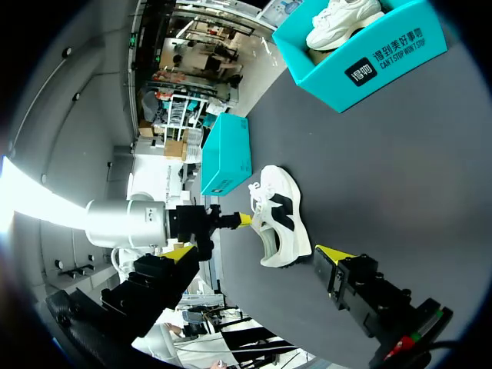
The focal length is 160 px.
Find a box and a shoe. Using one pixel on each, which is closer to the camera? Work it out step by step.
Box: pixel (146, 130), depth ~ 376.2 cm
Shoe: pixel (277, 215), depth ~ 37.8 cm
Depths: 37.8 < 376.2
Closer to the camera: shoe
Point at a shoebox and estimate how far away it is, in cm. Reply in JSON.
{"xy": [359, 77], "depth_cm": 19.7}
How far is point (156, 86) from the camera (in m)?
2.246
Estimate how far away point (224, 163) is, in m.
0.605
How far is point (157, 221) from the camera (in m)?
0.250
